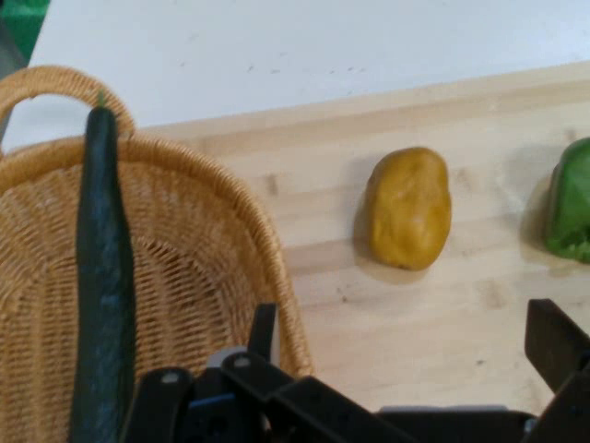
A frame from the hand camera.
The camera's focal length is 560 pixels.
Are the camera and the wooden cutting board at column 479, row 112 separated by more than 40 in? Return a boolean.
false

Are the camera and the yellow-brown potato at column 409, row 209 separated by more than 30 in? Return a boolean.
false

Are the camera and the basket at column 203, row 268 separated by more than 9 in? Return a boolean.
true

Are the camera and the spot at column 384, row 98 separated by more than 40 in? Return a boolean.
false

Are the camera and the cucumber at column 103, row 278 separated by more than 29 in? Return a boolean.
false

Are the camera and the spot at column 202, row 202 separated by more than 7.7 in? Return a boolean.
true

